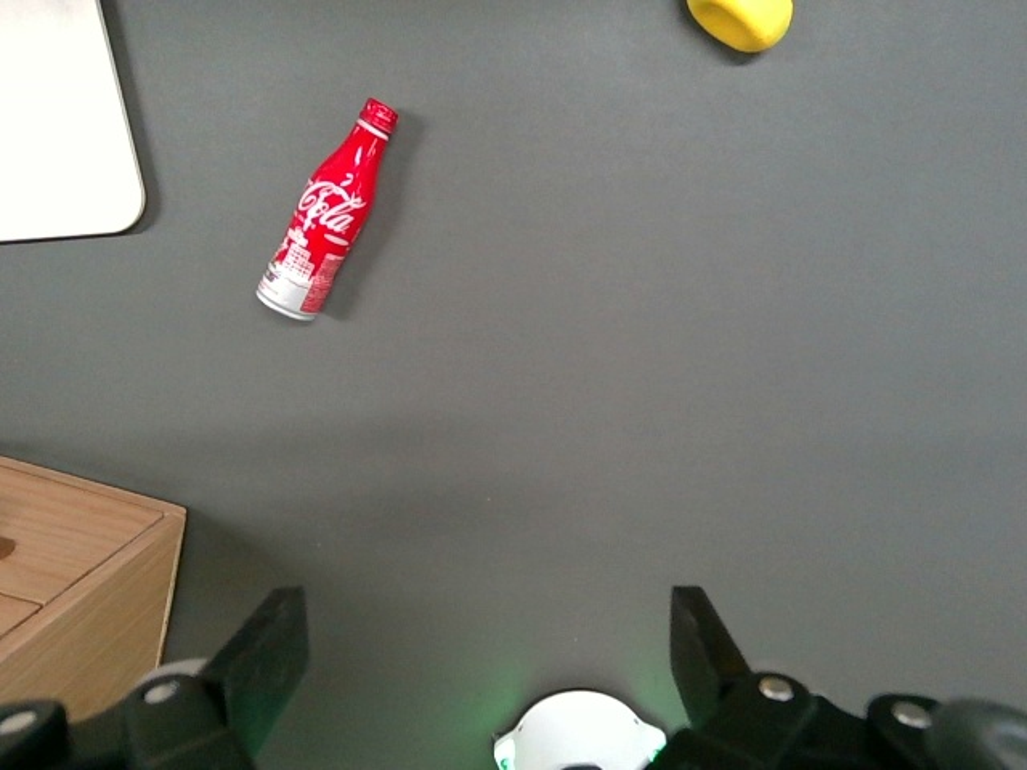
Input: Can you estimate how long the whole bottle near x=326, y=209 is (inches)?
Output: About 7.4 inches.
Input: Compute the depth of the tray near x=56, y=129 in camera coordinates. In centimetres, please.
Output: The depth is 51.5 centimetres.
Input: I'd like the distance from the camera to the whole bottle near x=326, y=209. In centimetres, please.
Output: Depth: 48.5 centimetres.
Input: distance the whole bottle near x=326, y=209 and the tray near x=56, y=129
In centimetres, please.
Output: Approximately 25.1 centimetres.
